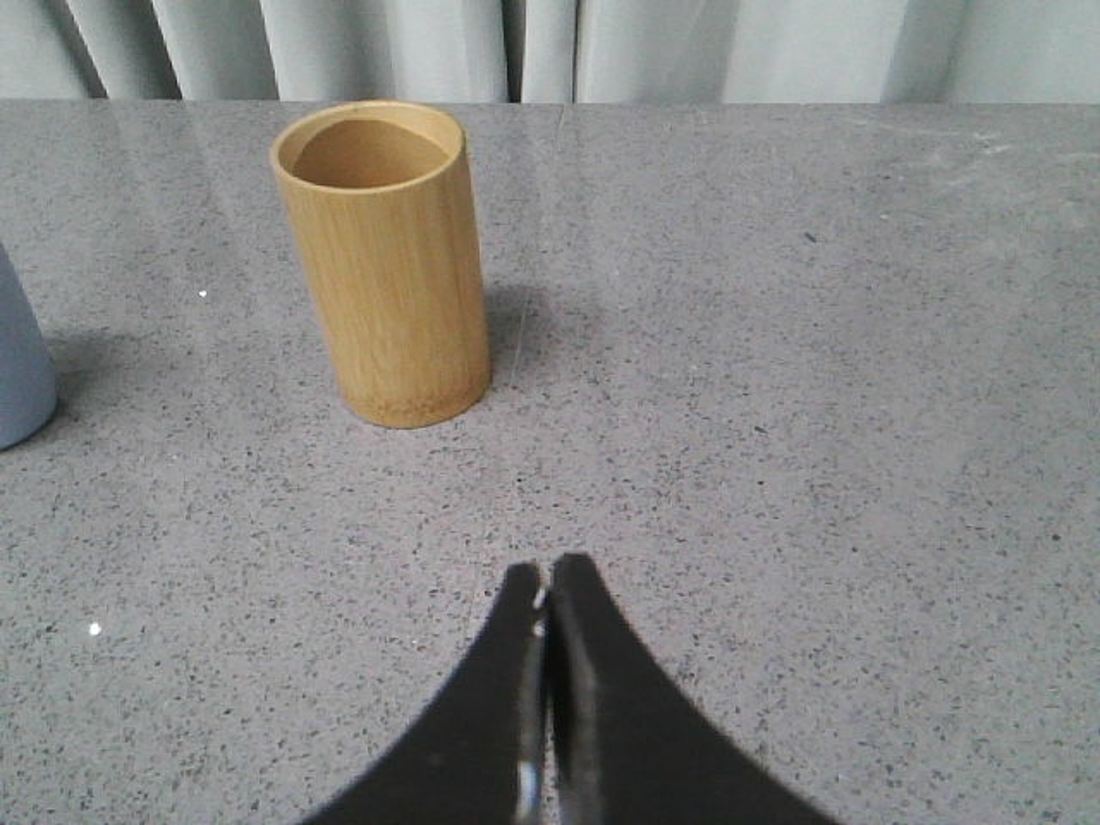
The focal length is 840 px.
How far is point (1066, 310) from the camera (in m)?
0.461
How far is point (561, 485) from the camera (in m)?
0.380
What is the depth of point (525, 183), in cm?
58.2
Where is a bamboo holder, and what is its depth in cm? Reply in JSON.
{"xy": [372, 172], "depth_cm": 39.4}
